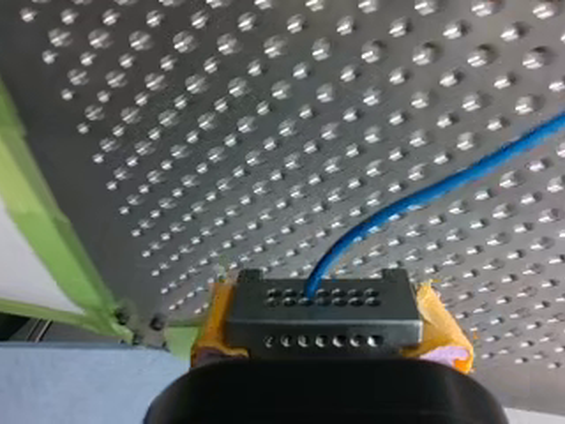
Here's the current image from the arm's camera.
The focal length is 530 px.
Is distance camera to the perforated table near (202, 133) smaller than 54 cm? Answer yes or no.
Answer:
yes
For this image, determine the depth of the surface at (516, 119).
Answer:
21.4 cm
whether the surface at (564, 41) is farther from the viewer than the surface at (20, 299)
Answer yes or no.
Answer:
no
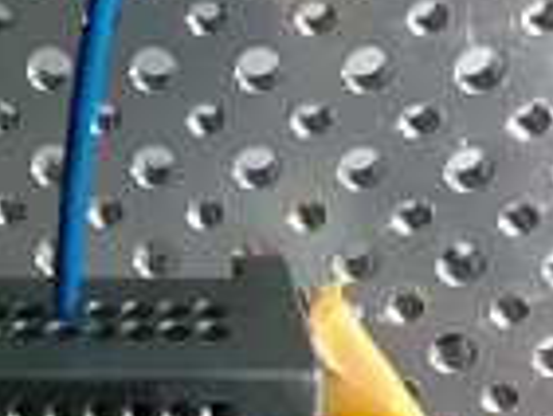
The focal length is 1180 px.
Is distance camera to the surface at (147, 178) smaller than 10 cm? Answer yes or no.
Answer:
no
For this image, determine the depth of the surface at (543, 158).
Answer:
23.5 cm
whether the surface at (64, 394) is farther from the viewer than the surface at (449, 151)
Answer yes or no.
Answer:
no
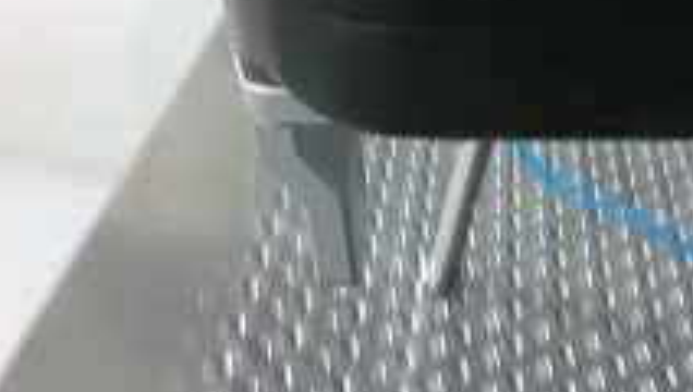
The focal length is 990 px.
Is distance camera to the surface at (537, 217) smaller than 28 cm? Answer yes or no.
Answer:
no
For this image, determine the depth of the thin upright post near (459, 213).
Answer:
37.3 cm
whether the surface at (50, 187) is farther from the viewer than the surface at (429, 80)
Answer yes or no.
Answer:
yes
